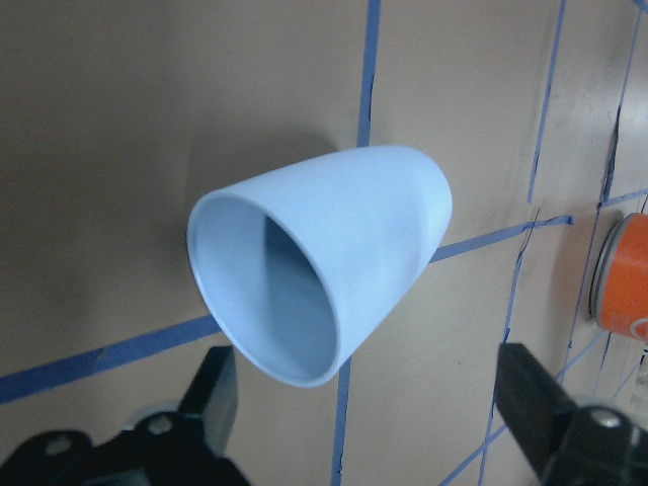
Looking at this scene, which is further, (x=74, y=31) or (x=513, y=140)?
(x=513, y=140)

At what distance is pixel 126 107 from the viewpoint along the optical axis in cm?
16.3

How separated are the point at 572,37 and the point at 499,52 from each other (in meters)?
0.139

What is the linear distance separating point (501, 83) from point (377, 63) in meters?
0.146

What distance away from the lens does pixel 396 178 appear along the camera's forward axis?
7.57 inches

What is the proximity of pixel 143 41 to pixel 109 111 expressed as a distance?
0.089ft

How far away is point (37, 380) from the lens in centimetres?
16.3

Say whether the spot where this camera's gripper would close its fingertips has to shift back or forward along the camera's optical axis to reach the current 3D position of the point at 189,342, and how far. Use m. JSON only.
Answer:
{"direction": "forward", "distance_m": 0.046}

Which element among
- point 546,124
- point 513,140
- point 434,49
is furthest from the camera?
point 546,124

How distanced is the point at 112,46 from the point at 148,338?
0.109 meters

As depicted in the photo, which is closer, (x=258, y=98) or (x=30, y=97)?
(x=30, y=97)

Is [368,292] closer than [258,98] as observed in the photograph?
Yes

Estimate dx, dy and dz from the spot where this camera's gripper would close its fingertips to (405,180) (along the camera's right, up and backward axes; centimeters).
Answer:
(1.9, 6.4, -3.6)

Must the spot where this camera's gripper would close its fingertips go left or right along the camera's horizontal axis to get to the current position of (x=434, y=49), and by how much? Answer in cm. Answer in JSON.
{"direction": "right", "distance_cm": 5.0}

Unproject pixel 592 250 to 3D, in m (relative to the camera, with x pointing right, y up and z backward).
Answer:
(0.352, -0.013, -0.638)

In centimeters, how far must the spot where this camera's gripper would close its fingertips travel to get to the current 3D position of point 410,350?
19.5

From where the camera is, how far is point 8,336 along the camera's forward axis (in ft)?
0.503

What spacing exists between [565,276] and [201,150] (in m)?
0.521

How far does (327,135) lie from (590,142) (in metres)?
0.415

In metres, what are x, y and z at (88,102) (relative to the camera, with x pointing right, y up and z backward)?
(-0.080, 0.045, -0.155)

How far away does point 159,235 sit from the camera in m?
0.183

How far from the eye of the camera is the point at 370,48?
0.795ft

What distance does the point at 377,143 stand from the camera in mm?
264

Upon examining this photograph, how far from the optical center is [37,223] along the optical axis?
5.98 inches

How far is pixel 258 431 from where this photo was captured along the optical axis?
249mm

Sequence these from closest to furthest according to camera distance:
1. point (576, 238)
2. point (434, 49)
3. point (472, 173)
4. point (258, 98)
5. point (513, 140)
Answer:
point (258, 98)
point (434, 49)
point (472, 173)
point (513, 140)
point (576, 238)

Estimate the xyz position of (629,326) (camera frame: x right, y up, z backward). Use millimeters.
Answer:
(416, -120, -661)
